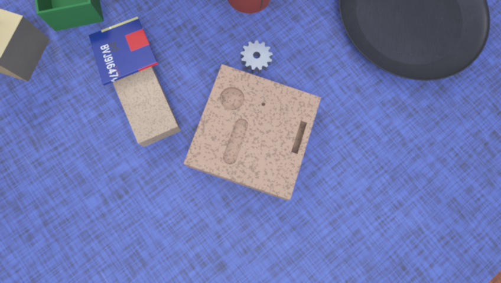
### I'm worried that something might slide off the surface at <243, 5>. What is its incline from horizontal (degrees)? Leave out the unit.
85

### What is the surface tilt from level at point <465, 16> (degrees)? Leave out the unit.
15

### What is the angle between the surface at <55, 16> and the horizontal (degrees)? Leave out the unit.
90

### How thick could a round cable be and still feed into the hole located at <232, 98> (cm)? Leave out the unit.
3

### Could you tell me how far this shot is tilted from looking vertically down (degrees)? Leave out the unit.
12

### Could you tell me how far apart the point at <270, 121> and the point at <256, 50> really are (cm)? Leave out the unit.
10

